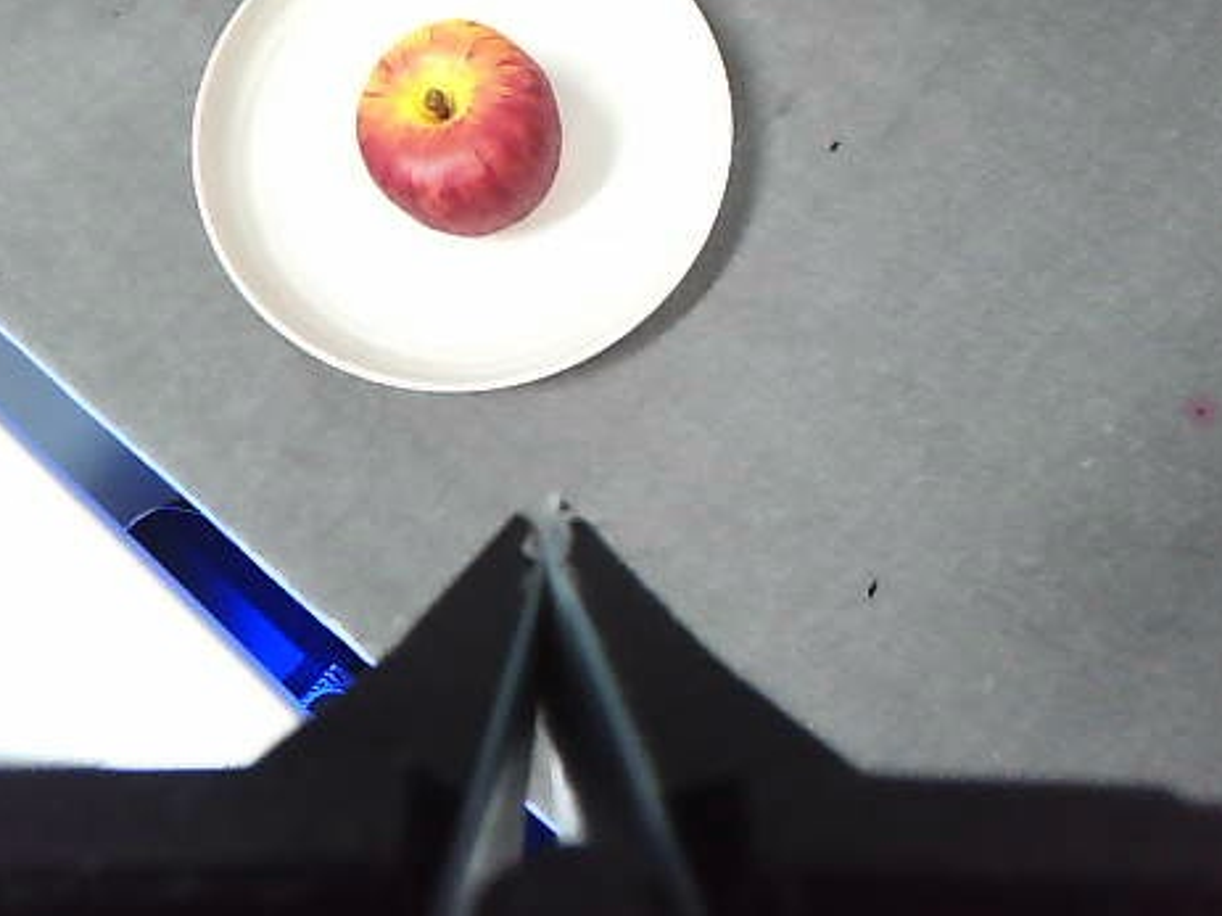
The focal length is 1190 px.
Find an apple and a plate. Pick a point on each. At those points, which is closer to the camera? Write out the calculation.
Apple: pixel (460, 122), depth ≈ 39.5 cm
Plate: pixel (399, 302), depth ≈ 44.3 cm
Comparison: 39.5 < 44.3
Answer: apple
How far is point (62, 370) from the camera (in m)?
0.446
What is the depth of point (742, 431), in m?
0.429
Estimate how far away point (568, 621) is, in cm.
10.7
